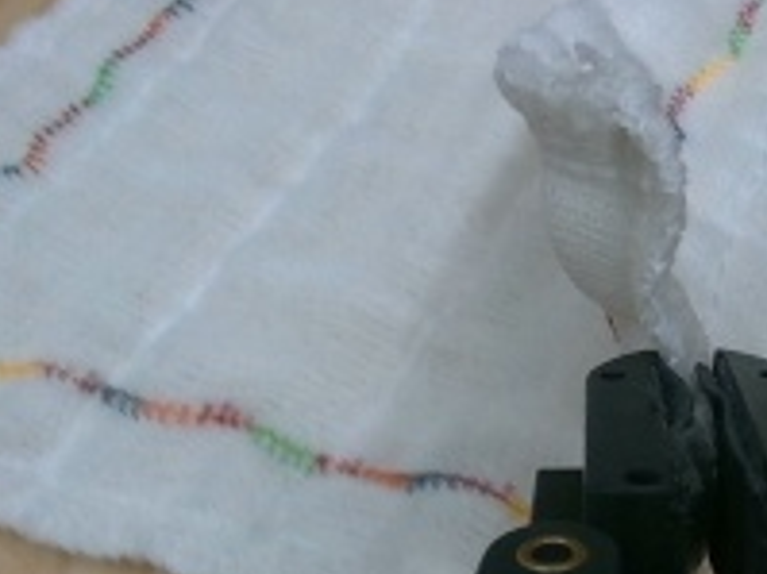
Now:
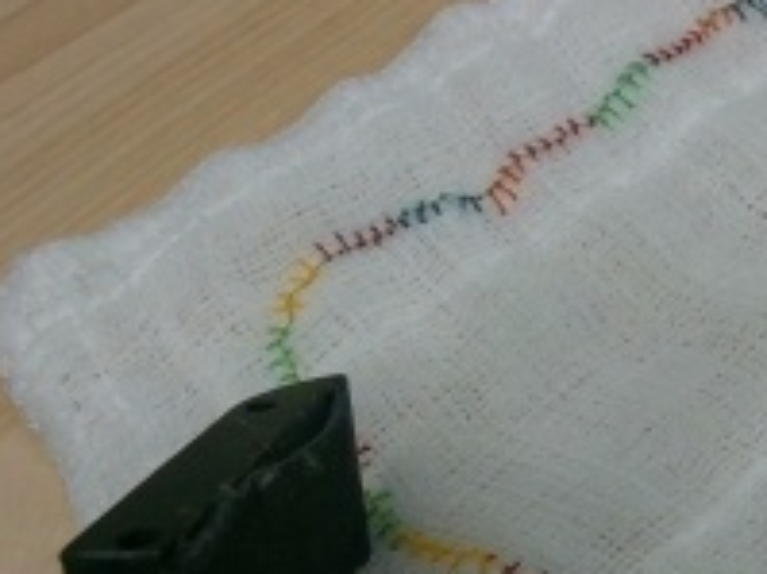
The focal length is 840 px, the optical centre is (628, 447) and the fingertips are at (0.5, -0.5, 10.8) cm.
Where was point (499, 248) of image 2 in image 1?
[35, 192]
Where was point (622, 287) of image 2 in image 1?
[112, 195]
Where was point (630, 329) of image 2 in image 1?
[117, 219]
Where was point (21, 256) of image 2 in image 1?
out of view
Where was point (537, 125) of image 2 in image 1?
[49, 113]
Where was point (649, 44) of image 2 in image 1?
[118, 45]
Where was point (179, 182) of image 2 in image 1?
out of view
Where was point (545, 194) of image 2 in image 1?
[61, 154]
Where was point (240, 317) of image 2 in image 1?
out of view
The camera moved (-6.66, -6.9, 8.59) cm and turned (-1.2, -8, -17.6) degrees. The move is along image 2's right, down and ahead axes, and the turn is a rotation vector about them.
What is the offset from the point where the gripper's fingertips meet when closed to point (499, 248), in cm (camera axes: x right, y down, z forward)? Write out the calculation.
In image 1: (35, 192)
Lens distortion: small
Corrected for the turn = (35, 192) rotated by (1.2, 8, 17.6) degrees = (287, 53)
Disparity in x = 287 - 499 = -212 px
Pixels from centre = 287 - 628 = -341 px
Depth = (focal length · move right - pixels from centre · move ahead) / disparity = (840 · (-6.66) - (-341) · 8.59) / (-212) = (-5594.4 - (-2929.19)) / (-212) = -2665.21 / (-212) = 12.6 cm
Right of the camera = (x - centre x) · depth / focal length = (499 - 628) · 12.6 / 840 = -1.9 cm
Down from the camera = (y - centre y) · depth / focal length = (248 - 447) · 12.6 / 840 = -3.0 cm
Offset = (right, down, depth) - fingertips = (-1.9, -3.0, 12.6) - (0.5, -0.5, 10.8) = (-2.4, -2.5, 1.8) cm
If I closed now, would that point be between the fingertips? no
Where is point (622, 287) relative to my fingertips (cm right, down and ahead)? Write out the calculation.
In image 1: (112, 195)
Lens distortion: small
Corrected for the turn = (112, 195) rotated by (1.2, 8, 17.6) degrees = (351, 73)
Disparity in x = 351 - 622 = -271 px
Pixels from centre = 351 - 628 = -277 px
Depth = (focal length · move right - pixels from centre · move ahead) / disparity = (840 · (-6.66) - (-277) · 8.59) / (-271) = (-5594.4 - (-2379.43)) / (-271) = -3214.97 / (-271) = 11.9 cm
Right of the camera = (x - centre x) · depth / focal length = (622 - 628) · 11.9 / 840 = -0.1 cm
Down from the camera = (y - centre y) · depth / focal length = (287 - 447) · 11.9 / 840 = -2.3 cm
Offset = (right, down, depth) - fingertips = (-0.1, -2.3, 11.9) - (0.5, -0.5, 10.8) = (-0.6, -1.8, 1.1) cm
If I closed now, would that point be between the fingertips? no
